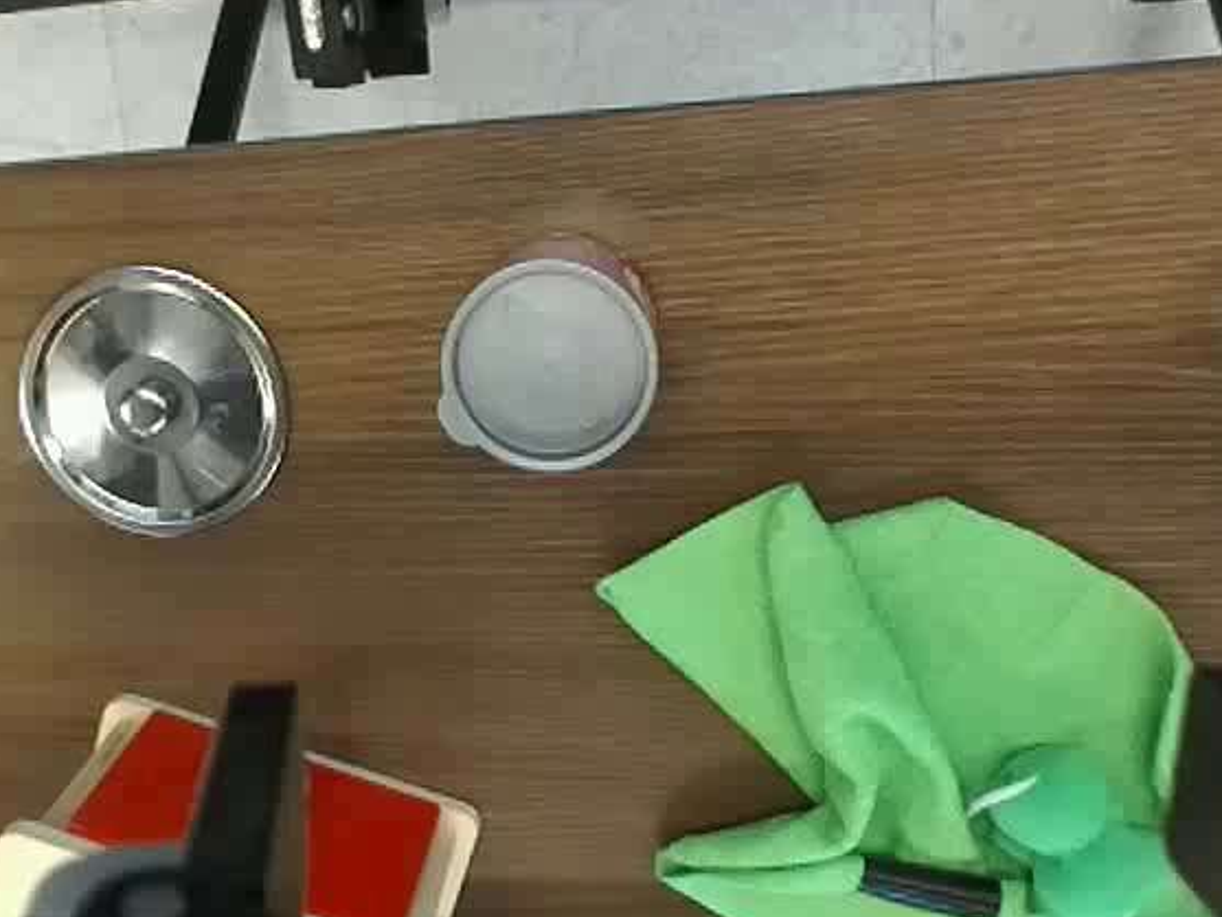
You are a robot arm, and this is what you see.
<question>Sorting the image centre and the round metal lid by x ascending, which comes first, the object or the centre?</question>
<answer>The object.</answer>
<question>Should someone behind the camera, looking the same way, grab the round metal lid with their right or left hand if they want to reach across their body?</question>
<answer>Right.</answer>
